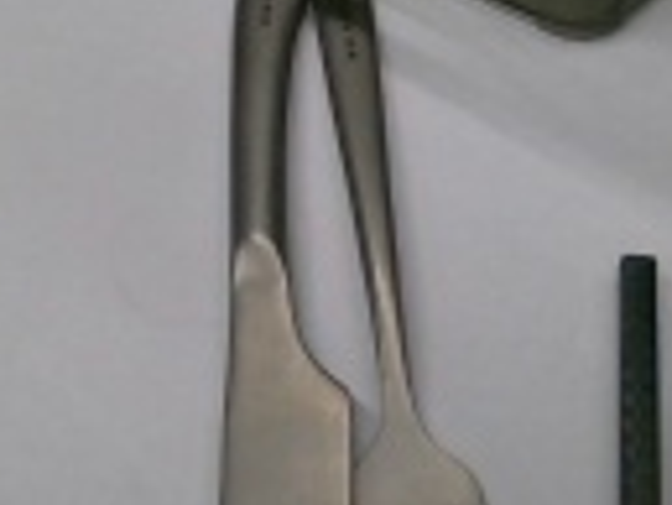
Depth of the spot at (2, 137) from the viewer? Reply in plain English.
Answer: Roughly 0.242 m from the viewpoint.
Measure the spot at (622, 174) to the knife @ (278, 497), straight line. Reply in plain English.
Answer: I'd say 0.095 m.
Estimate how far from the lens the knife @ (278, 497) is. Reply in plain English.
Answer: The knife @ (278, 497) sits about 0.172 m away.
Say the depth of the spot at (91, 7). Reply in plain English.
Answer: It's 0.273 m away.
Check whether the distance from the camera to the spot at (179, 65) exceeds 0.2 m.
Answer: yes
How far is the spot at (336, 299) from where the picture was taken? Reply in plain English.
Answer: Looks like 0.205 m.
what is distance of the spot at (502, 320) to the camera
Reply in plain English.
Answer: The depth is 0.199 m.
